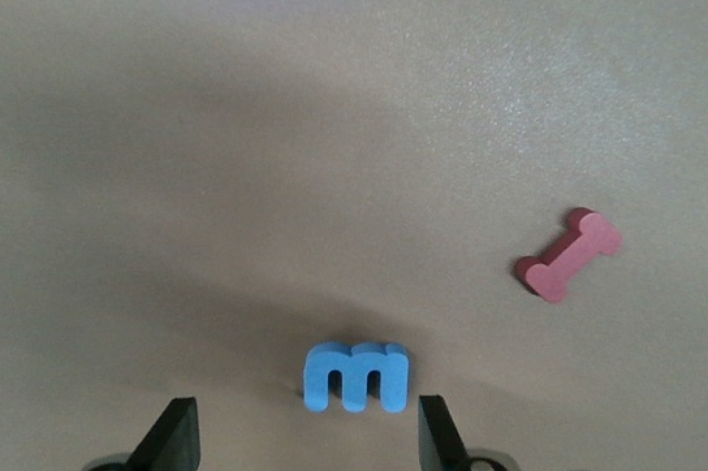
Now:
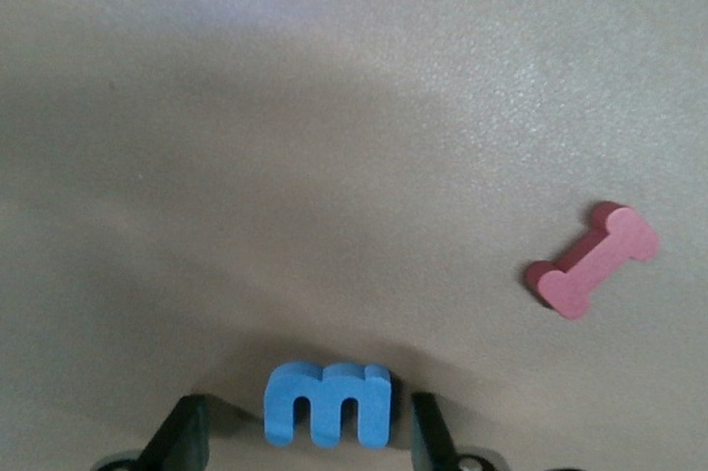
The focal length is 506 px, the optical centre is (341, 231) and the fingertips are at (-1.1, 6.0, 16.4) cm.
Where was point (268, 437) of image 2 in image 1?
[307, 404]
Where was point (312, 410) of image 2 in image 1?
[343, 381]
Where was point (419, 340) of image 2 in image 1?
[430, 322]
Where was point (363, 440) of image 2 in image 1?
[385, 405]
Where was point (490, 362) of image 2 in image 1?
[487, 339]
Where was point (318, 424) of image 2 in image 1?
[348, 392]
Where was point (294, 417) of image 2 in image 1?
[329, 386]
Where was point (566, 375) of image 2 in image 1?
[551, 349]
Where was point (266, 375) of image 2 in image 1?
[304, 352]
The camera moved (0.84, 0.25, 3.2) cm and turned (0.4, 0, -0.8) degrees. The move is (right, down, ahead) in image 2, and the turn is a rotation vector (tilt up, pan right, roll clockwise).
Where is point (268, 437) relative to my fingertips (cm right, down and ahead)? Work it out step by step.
Same point in image 1: (307, 404)
Lens distortion: small
Corrected for the turn = (307, 404) rotated by (-0.4, 0, 0.8) degrees = (304, 407)
Shift in x = 304 - 268 = 36 px
Pixels from centre = 304 - 341 = -37 px
Depth = (focal length * move right - pixels from centre * move ahead) / shift = (506 * 0.84 - (-37) * 3.2) / 36 = (425.04 - (-118.4)) / 36 = 543.44 / 36 = 15.1 cm
Right of the camera = (x - centre x) * depth / focal length = (268 - 341) * 15.1 / 506 = -2.2 cm
Down from the camera = (y - centre y) * depth / focal length = (437 - 231) * 15.1 / 506 = 6.1 cm
From the fingertips = (right, down, depth) - fingertips = (-2.2, 6.1, 15.1) - (-1.1, 6.0, 16.4) = (-1.1, 0.1, -1.3) cm
Between the fingers? yes
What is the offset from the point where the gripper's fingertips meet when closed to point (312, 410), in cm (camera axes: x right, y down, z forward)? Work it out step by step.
Same point in image 1: (343, 381)
Lens distortion: small
Corrected for the turn = (343, 381) rotated by (-0.4, 0, 0.8) degrees = (341, 385)
Shift in x = 341 - 312 = 29 px
Pixels from centre = 341 - 341 = 0 px
Depth = (focal length * move right - pixels from centre * move ahead) / shift = (506 * 0.84 - 0 * 3.2) / 29 = (425.04 - 0) / 29 = 425.04 / 29 = 14.7 cm
Right of the camera = (x - centre x) * depth / focal length = (312 - 341) * 14.7 / 506 = -0.8 cm
Down from the camera = (y - centre y) * depth / focal length = (410 - 231) * 14.7 / 506 = 5.2 cm
From the fingertips = (right, down, depth) - fingertips = (-0.8, 5.2, 14.7) - (-1.1, 6.0, 16.4) = (0.3, -0.8, -1.7) cm
Between the fingers? yes
